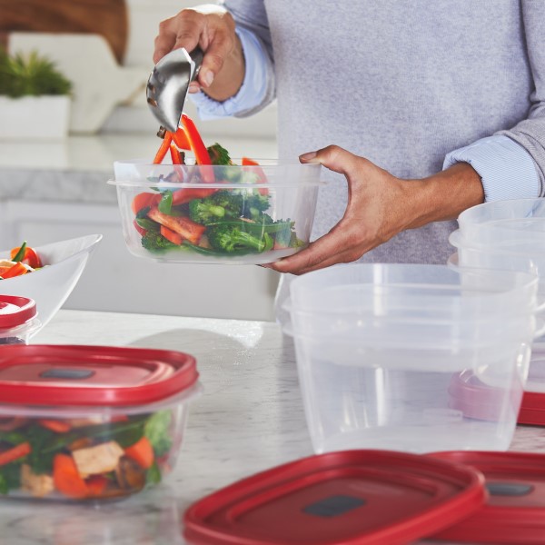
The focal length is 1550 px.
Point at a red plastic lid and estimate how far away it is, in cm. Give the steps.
Position in the image: (340, 502)
Edges: (184, 519), (481, 486)
Apparent size = √((481 − 184)² + (519 − 486)²) = 299 px
True size ≈ 19.4 cm
Depth = focal length × true size / apparent size = 1550 × 19.4 / 299 = 100.6 cm
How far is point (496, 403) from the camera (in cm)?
114.4
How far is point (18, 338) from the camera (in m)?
1.243
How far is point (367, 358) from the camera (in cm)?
108.8
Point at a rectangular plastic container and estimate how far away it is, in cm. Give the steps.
Position in the image: (411, 356)
Edges: (296, 352), (529, 360)
Apparent size = √((529 − 296)² + (360 − 352)²) = 233 px
True size ≈ 16.6 cm
Depth = focal length × true size / apparent size = 1550 × 16.6 / 233 = 110.4 cm
